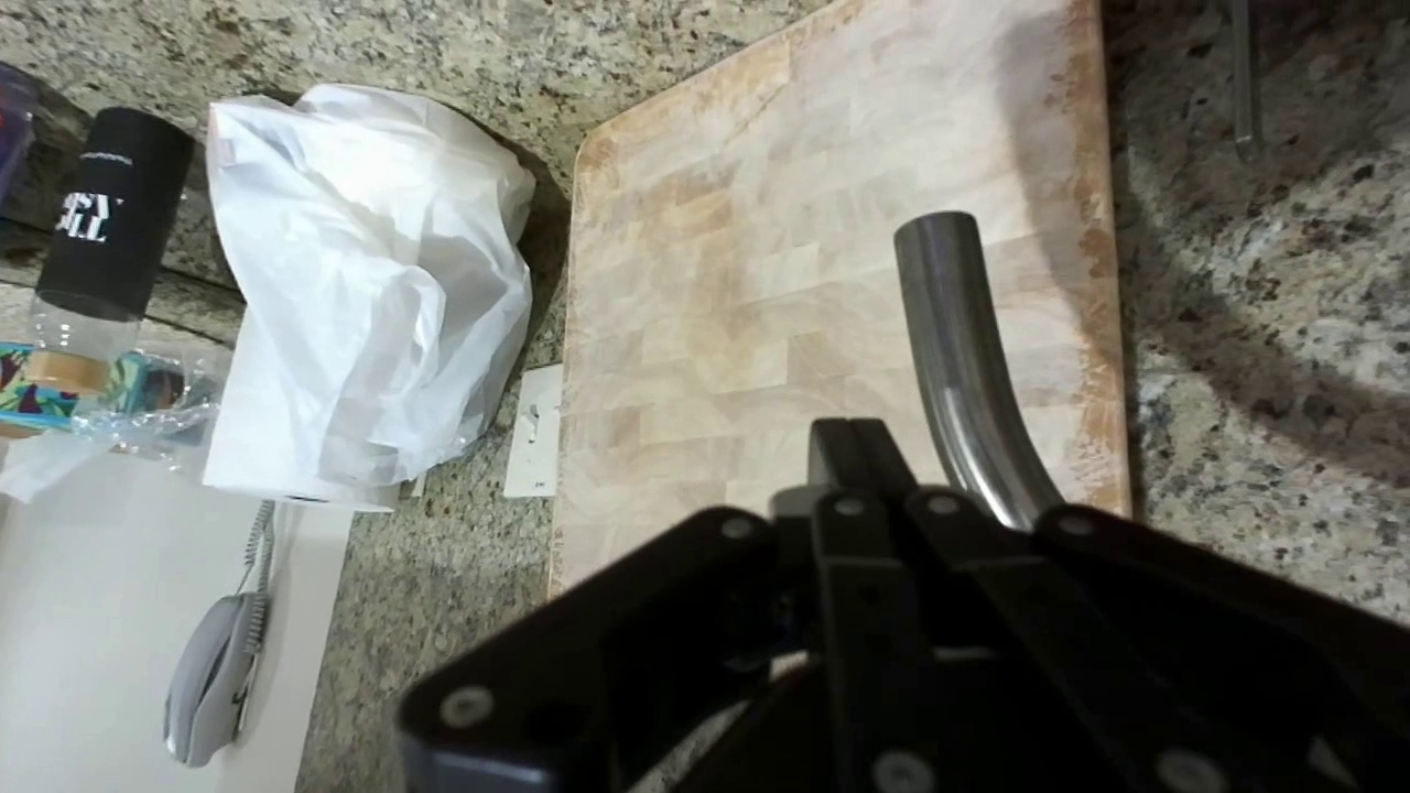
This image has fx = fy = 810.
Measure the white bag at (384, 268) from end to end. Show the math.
Actual size ≈ 31.7 cm
Edges: (357, 87), (415, 476)
Size in pixels = √((415 - 357)² + (476 - 87)²) = 393 px
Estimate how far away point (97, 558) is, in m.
1.79
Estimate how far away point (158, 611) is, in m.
1.36
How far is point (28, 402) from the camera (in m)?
0.93
